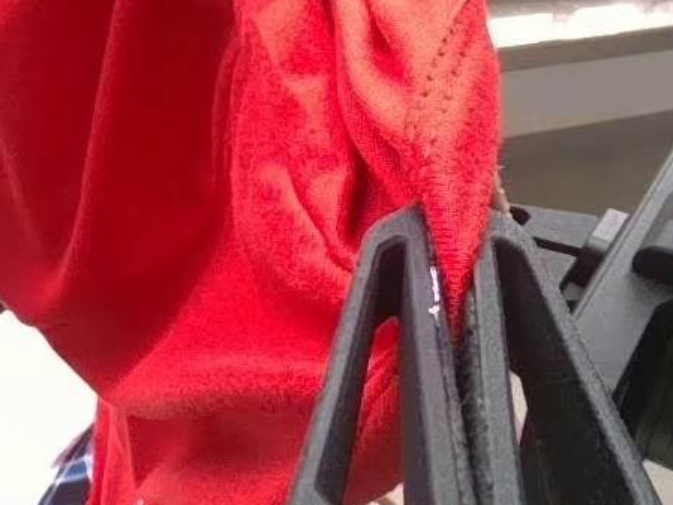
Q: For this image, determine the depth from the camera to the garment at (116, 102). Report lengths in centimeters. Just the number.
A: 21.5
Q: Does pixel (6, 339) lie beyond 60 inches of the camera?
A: nope
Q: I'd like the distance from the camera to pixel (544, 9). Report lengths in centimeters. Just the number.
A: 114.5
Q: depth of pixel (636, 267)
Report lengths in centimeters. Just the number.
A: 24.1
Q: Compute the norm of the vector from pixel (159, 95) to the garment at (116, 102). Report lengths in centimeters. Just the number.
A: 1.0
